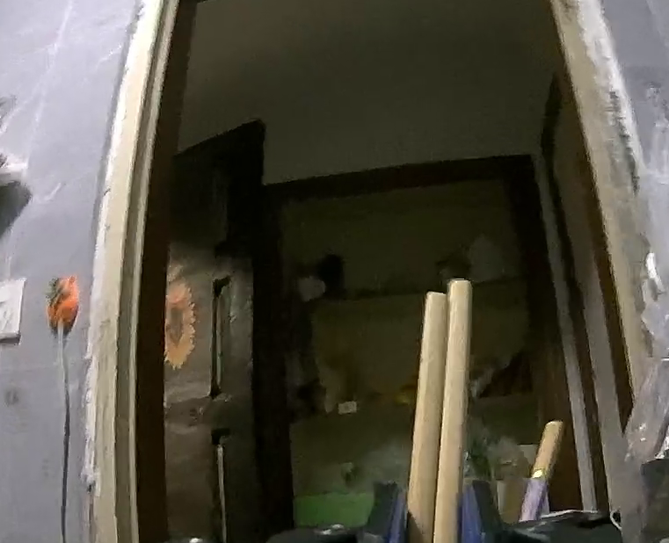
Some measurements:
distance camera point (526, 245)
Measure in cm. No need to be exact. Format: JSON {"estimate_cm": 207}
Using depth, how far is point (252, 525) from point (581, 447)? Measure in cm. No need to be exact. Format: JSON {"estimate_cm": 98}
Depth estimate for point (252, 525), please. Measure in cm. No need to be exact. Format: JSON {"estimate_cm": 152}
Answer this for the image: point (581, 447) closer to the camera than point (524, 140)? Format: JSON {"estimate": true}
Point (405, 381) further away than point (125, 329)? Format: JSON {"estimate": true}
